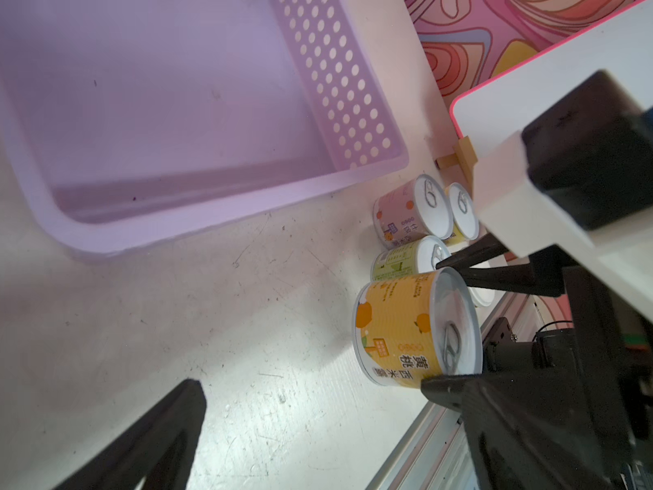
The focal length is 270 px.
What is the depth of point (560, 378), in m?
0.121
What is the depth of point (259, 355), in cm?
20.3
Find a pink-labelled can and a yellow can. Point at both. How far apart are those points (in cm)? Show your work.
Pink-labelled can: at (411, 213), depth: about 29.3 cm
Yellow can: at (416, 330), depth: about 17.8 cm
Difference in the image plane: about 8.7 cm
Depth difference = 29.3 - 17.8 = 11.5 cm
Total distance = sqrt(difference in the image plane^2 + depth difference^2) = sqrt(8.7^2 + 11.5^2) = 14.4 cm
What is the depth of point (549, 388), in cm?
12.2
